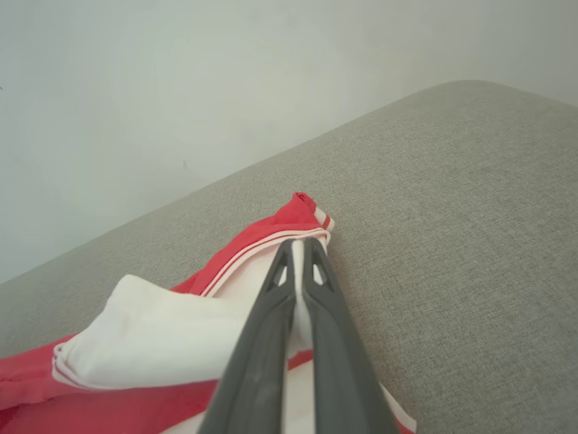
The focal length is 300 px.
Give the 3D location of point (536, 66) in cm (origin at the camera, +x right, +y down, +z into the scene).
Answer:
(46.4, -28.5, 52.2)

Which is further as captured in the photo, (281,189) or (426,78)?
(426,78)

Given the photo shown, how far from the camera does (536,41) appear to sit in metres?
0.50

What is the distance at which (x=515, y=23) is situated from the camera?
0.49 meters

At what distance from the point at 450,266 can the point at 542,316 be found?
51 millimetres

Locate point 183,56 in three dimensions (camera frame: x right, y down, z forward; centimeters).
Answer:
(-16.9, -25.7, 50.0)

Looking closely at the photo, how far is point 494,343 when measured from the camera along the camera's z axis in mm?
128

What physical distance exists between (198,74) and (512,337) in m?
0.55

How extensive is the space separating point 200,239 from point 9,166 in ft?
1.72

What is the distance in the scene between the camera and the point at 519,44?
50.4cm

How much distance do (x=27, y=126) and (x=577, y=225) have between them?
0.75m

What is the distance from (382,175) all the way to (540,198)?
11.9 centimetres

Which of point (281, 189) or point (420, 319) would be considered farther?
point (281, 189)

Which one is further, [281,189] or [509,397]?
[281,189]

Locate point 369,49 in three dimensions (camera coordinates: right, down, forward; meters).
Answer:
(0.136, -0.284, 0.506)

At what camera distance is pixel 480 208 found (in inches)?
7.51

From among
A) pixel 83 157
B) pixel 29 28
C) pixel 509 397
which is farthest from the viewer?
pixel 83 157

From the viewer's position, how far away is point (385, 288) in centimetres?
17.3

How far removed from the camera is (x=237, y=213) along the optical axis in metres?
0.31

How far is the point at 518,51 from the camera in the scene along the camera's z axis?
51.0 cm

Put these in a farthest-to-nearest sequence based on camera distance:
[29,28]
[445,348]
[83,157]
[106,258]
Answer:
[83,157], [29,28], [106,258], [445,348]

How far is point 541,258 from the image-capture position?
149mm

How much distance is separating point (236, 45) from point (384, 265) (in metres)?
0.46
